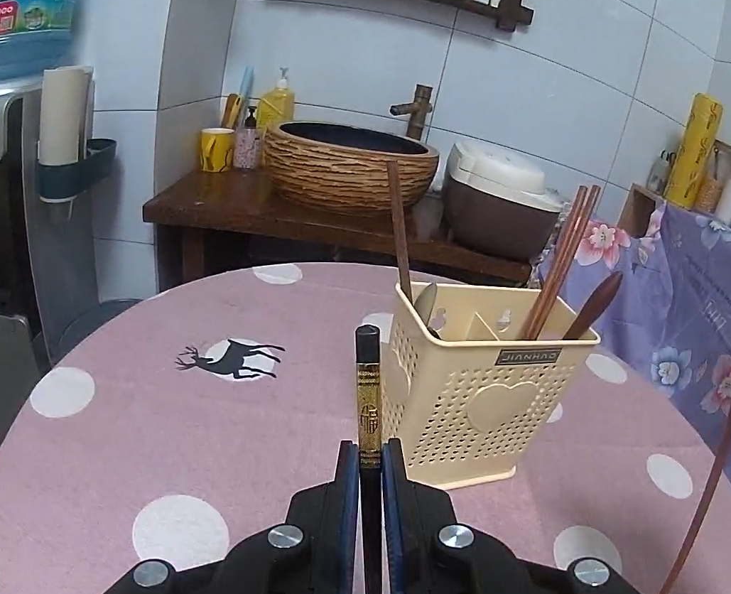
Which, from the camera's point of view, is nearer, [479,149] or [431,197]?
[479,149]

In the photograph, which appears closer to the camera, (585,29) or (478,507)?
(478,507)

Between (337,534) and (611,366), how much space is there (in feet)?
2.00

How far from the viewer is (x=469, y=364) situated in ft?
0.83

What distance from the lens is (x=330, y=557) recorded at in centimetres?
6.9

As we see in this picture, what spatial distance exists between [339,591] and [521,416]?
0.904ft

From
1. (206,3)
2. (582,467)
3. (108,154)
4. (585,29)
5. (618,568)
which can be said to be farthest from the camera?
(585,29)

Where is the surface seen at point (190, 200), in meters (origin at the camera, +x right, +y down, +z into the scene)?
(-0.356, -0.204, 0.826)

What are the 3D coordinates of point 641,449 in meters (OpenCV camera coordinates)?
(0.321, 0.169, 0.409)

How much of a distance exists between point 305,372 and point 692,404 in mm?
869

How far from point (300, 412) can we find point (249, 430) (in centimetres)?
5.2

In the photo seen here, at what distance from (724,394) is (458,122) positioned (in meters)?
0.97

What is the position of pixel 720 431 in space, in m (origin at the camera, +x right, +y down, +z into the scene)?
(0.732, 0.253, 0.642)

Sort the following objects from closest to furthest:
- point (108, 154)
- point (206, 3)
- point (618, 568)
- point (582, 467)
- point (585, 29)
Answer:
point (618, 568), point (582, 467), point (108, 154), point (206, 3), point (585, 29)

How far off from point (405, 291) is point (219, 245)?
0.70 metres

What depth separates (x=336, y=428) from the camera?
0.37m

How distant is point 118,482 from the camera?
27.2 centimetres

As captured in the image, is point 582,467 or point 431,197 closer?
point 582,467

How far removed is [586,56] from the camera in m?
1.02

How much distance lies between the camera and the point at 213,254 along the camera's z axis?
0.89 metres

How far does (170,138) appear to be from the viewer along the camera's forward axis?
2.776ft

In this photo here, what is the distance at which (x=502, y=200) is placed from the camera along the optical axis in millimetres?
753

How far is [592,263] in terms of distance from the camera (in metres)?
0.82
